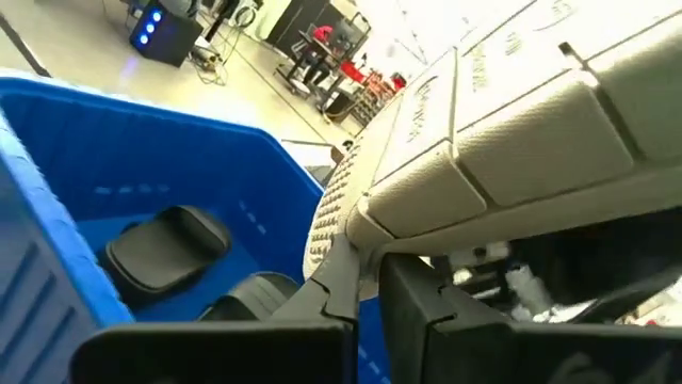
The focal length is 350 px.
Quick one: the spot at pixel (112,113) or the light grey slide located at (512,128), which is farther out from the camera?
The spot at pixel (112,113).
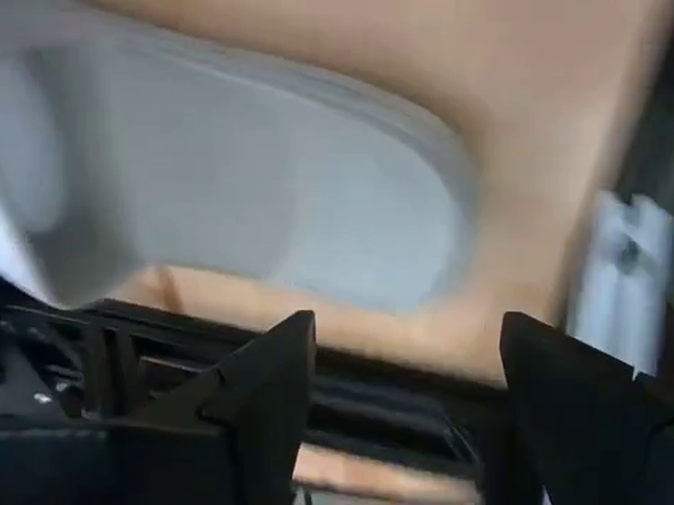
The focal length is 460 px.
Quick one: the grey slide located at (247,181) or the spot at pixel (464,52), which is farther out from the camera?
The grey slide located at (247,181).
